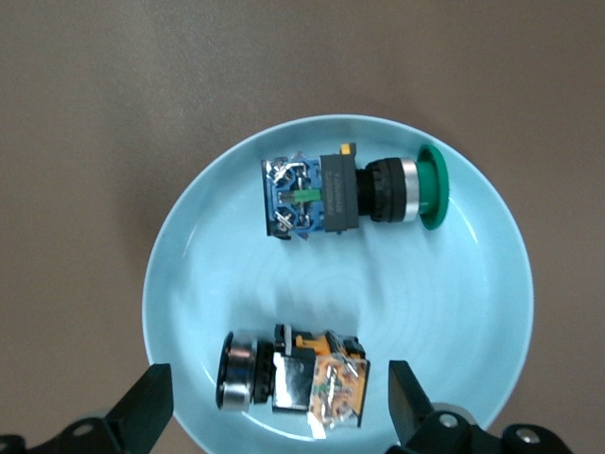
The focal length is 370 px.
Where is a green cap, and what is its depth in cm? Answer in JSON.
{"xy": [434, 187], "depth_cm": 15.7}
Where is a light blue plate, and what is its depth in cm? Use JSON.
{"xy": [204, 236], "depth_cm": 17.9}
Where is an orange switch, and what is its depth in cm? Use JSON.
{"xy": [296, 382], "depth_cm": 16.4}
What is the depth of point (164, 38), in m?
0.175
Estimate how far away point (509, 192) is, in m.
0.188
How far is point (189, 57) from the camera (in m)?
0.176
